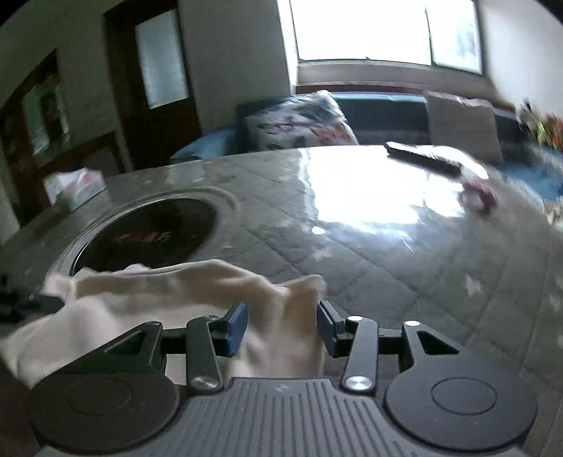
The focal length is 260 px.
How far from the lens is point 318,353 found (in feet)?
0.447

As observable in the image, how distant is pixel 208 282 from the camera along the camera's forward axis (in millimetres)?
184

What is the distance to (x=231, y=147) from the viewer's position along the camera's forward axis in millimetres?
1642

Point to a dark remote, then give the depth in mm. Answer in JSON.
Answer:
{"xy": [422, 154], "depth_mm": 430}

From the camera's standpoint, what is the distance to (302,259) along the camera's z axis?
0.245 m

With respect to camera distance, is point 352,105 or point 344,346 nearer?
point 344,346

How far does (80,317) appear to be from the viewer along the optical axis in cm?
17.2

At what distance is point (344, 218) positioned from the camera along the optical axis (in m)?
0.299

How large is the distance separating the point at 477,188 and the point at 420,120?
1.622 m

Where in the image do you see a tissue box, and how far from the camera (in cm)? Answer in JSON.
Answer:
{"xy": [75, 186], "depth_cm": 48.9}

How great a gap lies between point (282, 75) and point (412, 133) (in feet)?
3.447

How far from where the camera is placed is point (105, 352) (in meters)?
0.063

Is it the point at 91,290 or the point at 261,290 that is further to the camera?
the point at 91,290

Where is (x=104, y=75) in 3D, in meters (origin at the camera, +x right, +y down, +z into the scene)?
(-1.719, -1.647, 1.698)

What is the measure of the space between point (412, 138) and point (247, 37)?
144.3 centimetres

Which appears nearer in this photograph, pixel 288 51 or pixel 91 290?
pixel 91 290

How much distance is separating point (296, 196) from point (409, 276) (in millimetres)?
204

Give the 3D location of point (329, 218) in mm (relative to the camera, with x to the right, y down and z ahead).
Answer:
(56, -31, 303)

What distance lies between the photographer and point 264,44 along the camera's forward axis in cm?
153.2
